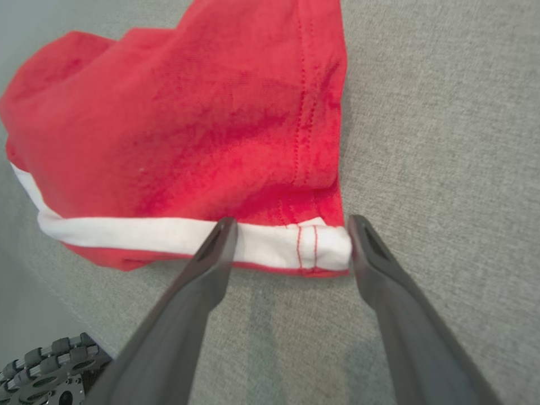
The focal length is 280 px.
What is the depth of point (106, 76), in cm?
10.1
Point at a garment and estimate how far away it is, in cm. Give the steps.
Location: (192, 124)
Edge pixels: (174, 28), (174, 257)
Apparent span = 257 - 28 = 229 px
True span ≈ 8.6 cm
Depth = focal length · true span / apparent span = 280 · 8.6 / 229 = 10.5 cm
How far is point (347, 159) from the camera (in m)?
0.13
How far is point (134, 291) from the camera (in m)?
0.15
